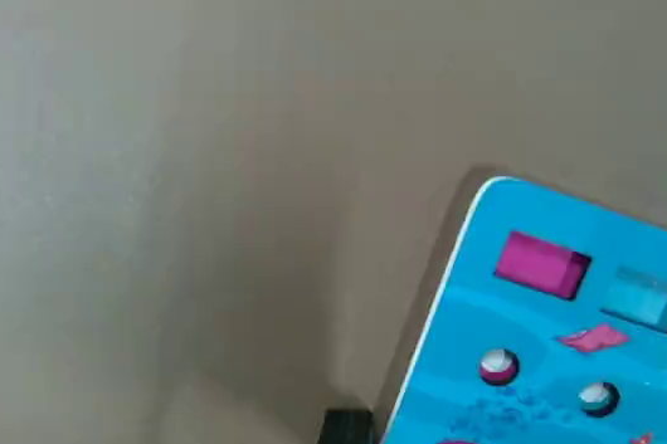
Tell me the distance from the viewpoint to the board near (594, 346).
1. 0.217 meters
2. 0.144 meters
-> 2. 0.144 meters
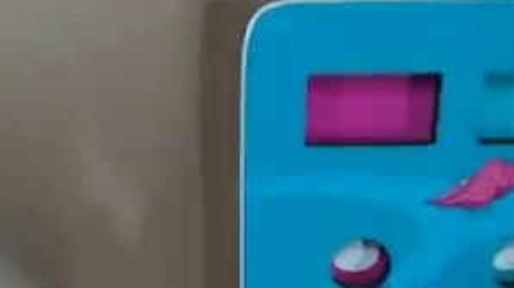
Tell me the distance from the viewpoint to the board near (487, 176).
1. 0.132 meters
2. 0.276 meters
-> 1. 0.132 meters
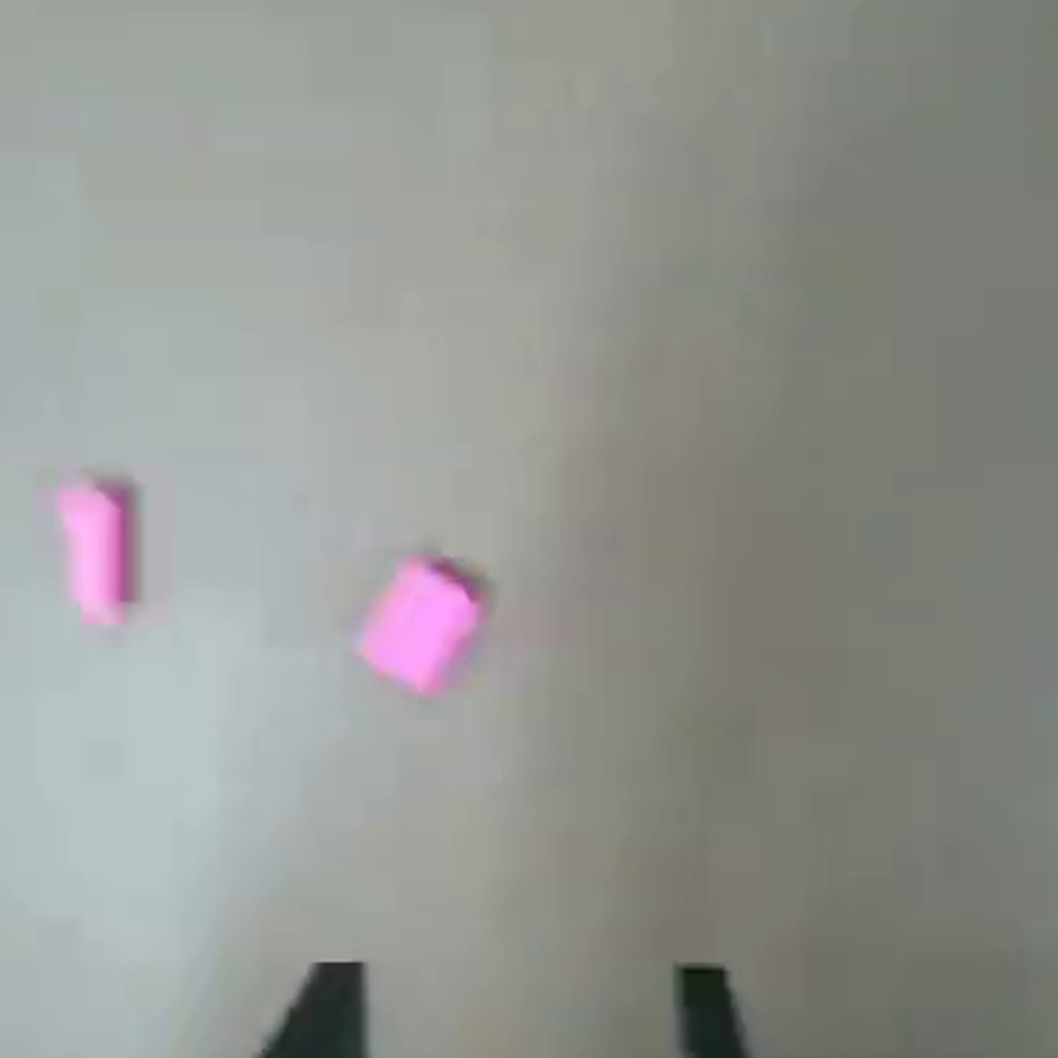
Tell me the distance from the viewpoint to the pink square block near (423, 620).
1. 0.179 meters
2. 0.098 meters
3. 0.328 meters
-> 3. 0.328 meters
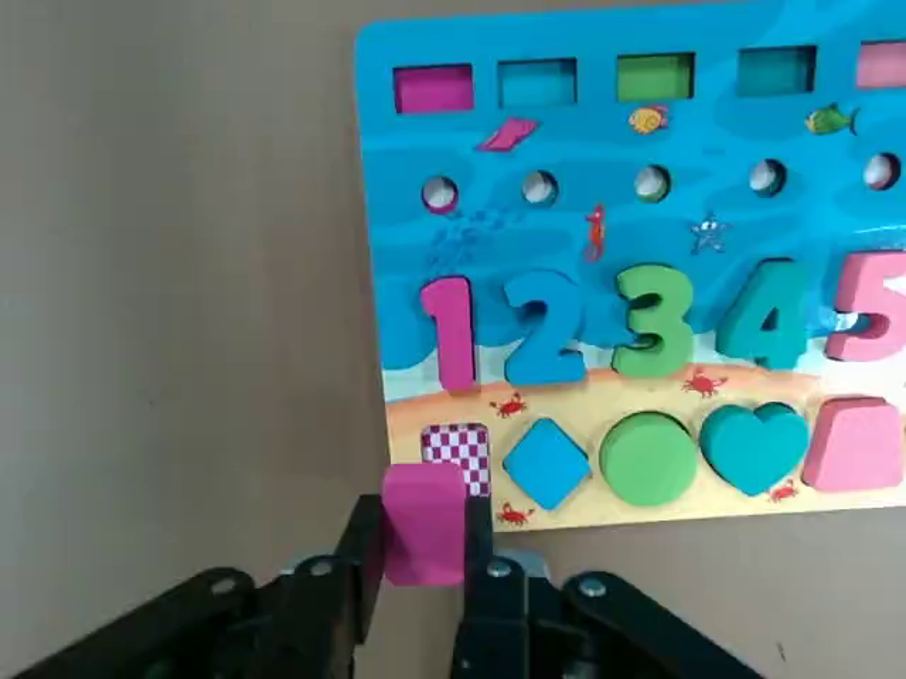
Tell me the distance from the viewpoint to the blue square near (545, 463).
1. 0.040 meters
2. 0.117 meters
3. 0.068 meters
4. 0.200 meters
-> 4. 0.200 meters
